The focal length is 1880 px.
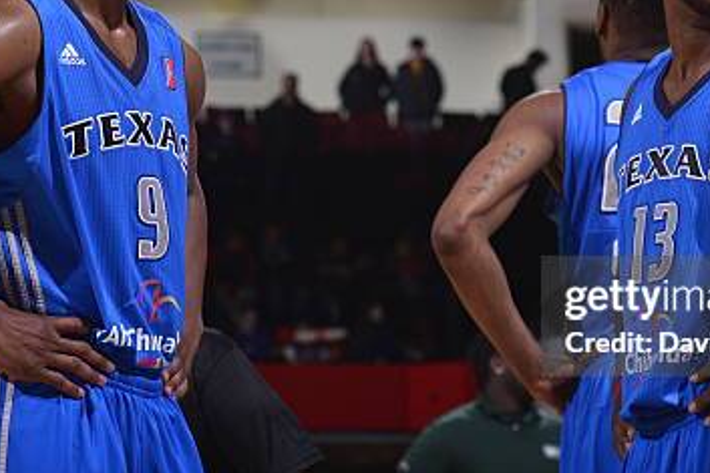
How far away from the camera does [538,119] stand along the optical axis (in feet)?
14.9

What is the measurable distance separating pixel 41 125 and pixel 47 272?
0.27 meters

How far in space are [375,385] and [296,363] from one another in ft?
2.09

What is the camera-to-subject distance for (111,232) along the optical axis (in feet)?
11.3

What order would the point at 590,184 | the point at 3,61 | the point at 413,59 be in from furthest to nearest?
the point at 413,59
the point at 590,184
the point at 3,61

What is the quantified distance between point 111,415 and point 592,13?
19.7m

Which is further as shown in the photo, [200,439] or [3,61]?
[200,439]

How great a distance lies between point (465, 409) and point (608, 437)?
2898mm

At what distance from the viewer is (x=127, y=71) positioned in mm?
3538

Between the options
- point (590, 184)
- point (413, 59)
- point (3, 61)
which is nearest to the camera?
point (3, 61)

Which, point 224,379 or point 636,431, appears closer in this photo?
point 636,431

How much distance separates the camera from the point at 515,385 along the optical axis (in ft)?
23.6

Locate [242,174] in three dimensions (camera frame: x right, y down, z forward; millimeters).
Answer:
(-994, -551, 16669)

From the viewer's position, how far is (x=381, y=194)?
55.8 ft

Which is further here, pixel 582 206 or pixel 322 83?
pixel 322 83

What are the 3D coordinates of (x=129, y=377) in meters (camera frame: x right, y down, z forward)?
(-0.41, 0.26, 3.47)

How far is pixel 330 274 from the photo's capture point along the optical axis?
1634 centimetres

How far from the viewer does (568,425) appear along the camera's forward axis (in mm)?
4518

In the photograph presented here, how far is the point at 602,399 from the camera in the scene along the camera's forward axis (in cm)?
440

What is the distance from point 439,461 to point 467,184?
291 centimetres

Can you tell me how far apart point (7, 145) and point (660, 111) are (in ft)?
4.30

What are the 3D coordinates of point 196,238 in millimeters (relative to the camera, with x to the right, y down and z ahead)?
(-324, 4, 3856)

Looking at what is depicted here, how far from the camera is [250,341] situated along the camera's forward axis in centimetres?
1490
